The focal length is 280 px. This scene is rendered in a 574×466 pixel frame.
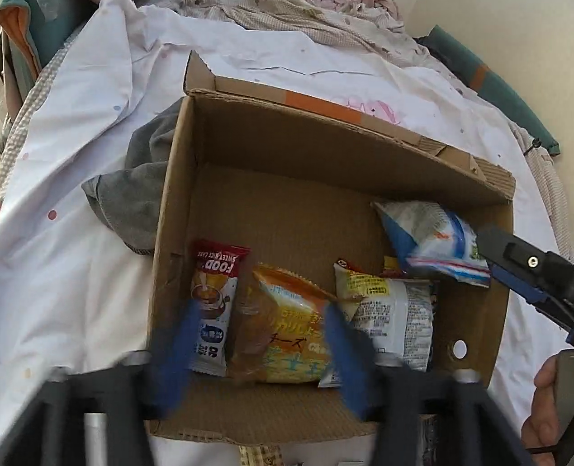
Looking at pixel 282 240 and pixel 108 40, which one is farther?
pixel 108 40

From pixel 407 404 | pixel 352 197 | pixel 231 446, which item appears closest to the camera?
pixel 407 404

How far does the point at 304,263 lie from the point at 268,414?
0.126 meters

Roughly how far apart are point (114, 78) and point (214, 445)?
44.1cm

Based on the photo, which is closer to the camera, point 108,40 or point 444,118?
point 108,40

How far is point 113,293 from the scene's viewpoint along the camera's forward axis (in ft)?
0.666

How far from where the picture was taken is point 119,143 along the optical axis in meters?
0.284

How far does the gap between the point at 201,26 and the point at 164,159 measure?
18.40 inches

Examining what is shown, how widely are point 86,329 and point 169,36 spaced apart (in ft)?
1.570

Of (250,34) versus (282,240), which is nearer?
(282,240)

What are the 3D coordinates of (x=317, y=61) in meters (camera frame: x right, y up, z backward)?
(0.079, 0.401, -0.562)

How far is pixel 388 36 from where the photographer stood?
0.761m

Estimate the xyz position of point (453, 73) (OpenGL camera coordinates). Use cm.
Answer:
(79.3, 72.8, -96.6)

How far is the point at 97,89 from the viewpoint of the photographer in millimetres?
269

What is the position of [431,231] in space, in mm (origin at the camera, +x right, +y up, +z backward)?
(113, 1, -197)

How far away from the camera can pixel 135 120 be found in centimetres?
30.9

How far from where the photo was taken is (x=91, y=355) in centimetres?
17.2

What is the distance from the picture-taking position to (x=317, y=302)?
0.187 metres

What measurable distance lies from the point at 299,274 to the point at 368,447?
0.616ft

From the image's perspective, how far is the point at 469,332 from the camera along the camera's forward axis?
0.739 feet

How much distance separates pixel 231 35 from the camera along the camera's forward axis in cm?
51.7

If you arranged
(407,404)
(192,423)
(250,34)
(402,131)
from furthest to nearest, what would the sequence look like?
(250,34)
(402,131)
(192,423)
(407,404)

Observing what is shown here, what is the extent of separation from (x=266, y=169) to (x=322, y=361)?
15.8 cm
